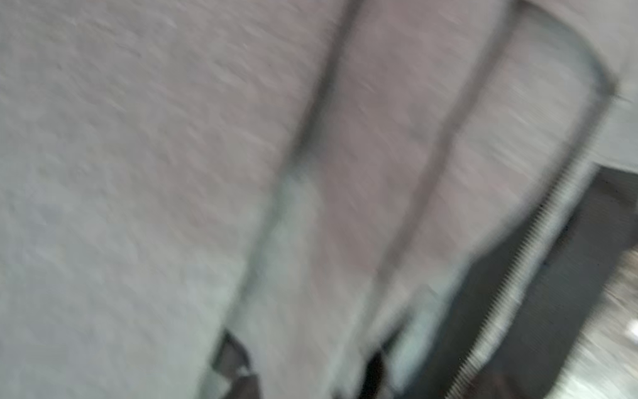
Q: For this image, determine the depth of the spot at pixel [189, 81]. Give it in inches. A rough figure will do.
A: around 4 inches
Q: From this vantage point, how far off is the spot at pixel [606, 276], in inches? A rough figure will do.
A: around 8 inches
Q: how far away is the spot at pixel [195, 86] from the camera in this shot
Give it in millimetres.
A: around 114 millimetres
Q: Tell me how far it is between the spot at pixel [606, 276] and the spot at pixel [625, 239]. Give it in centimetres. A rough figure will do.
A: around 2 centimetres
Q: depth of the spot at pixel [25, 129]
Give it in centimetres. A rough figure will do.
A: around 13 centimetres
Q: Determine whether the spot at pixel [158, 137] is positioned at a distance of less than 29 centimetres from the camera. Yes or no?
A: yes
